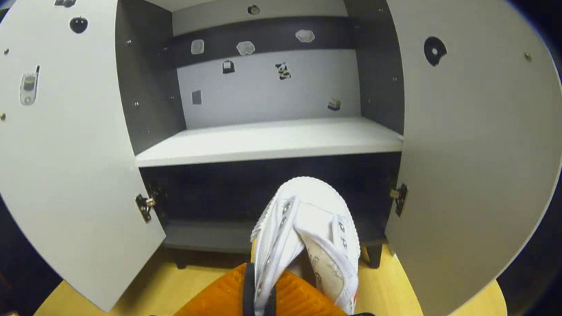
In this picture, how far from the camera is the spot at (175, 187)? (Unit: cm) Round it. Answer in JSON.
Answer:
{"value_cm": 49}
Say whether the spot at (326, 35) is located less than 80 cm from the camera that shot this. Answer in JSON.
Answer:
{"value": true}
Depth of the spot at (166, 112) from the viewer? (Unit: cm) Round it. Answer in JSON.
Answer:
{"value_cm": 48}
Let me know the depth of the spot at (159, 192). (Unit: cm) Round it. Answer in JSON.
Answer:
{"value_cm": 42}
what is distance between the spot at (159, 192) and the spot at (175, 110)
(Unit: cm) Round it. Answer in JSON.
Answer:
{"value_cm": 26}
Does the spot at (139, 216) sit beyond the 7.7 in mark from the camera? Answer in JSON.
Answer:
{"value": true}
